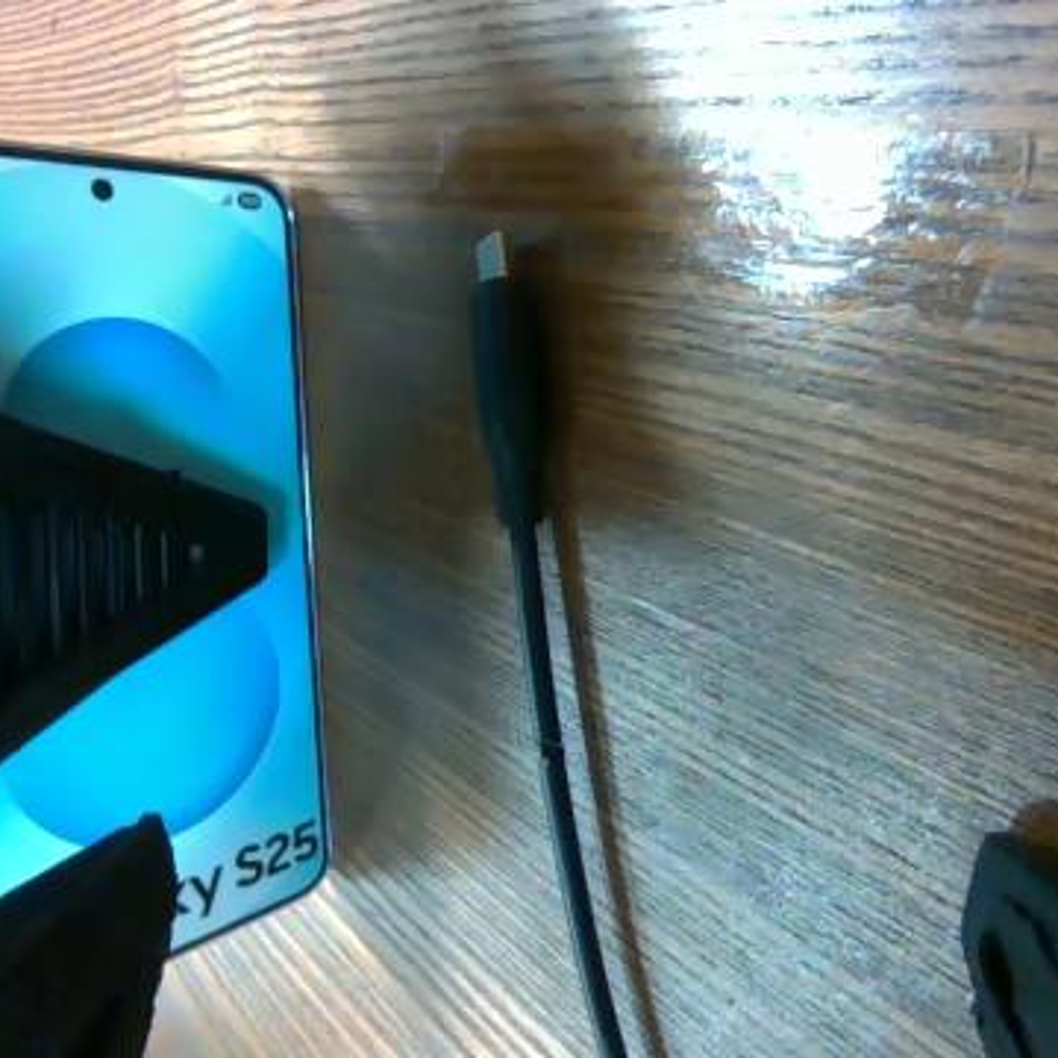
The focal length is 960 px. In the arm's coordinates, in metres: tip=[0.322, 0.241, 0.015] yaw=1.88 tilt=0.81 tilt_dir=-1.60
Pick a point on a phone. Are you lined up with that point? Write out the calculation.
Phone: pixel (72, 280)
Where the gripper would land if lowered straight down: (752, 781)
Offset right in the image: about -0.103 m
Offset up in the image: about 0.062 m
Image right, in the arm's axes = (cos(yaw), sin(yaw)) = (cos(1.88), sin(1.88)) = (-0.304, 0.953)
Image up, in the arm's axes = (-sin(yaw), cos(yaw)) = (-0.953, -0.304)
Move = offset right * image right + offset up * image up = -0.103 * (-0.304, 0.953) + 0.062 * (-0.953, -0.304) = (-0.028, -0.117) m
New position = tip + move = (0.322, 0.241) + (-0.028, -0.117) = (0.294, 0.124) m
Length of the move = sqrt((-0.028)^2 + (-0.117)^2) = 0.120 m
Lined up (within 0.02 m)? 0.120 >= 0.02, so no
